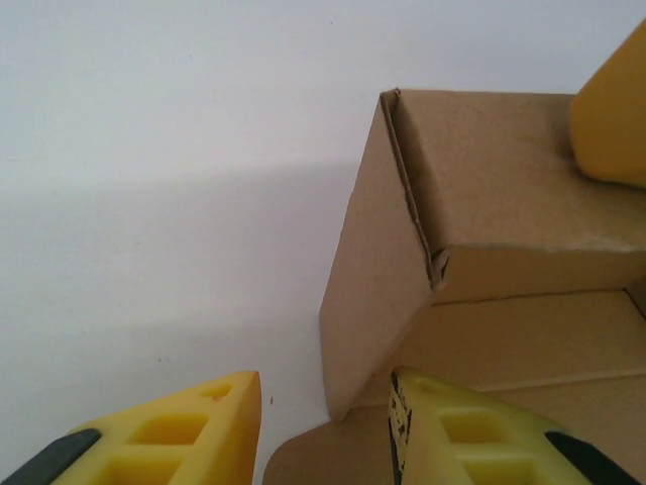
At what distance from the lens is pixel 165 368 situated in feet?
0.46

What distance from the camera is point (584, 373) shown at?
144mm

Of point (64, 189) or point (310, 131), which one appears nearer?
point (64, 189)

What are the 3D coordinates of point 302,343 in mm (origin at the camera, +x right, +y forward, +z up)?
(-7, 150, -38)

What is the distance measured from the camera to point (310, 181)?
20.0 centimetres

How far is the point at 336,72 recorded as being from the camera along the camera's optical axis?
0.26 metres

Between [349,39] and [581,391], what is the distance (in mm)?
259

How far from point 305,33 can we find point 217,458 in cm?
29.1

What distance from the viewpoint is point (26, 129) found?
19.9 centimetres

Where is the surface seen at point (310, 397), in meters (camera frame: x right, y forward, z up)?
(-0.003, 0.139, -0.054)

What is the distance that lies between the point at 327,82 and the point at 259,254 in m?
0.14

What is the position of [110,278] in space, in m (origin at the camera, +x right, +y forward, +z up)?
(-0.083, 0.157, -0.014)

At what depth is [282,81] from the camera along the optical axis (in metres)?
0.25

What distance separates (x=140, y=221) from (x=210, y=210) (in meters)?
0.03

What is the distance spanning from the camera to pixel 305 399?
138 mm

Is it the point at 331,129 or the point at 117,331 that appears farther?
the point at 331,129

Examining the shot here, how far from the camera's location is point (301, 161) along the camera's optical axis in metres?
0.21

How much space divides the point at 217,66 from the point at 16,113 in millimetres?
113

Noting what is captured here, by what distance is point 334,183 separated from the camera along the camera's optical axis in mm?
201

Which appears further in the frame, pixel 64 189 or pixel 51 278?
pixel 64 189

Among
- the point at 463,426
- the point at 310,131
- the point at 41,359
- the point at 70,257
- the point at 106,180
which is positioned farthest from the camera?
the point at 310,131

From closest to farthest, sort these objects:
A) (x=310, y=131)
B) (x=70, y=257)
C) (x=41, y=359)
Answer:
(x=41, y=359) → (x=70, y=257) → (x=310, y=131)

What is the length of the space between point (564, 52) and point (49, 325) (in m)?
0.39
